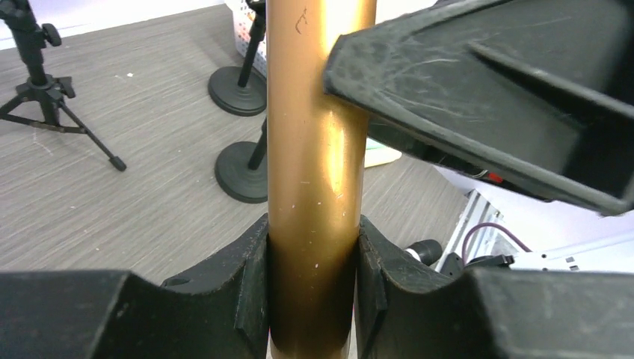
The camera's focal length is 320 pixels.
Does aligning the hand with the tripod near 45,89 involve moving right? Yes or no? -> no
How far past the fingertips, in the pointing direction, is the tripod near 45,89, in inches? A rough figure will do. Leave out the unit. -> 9
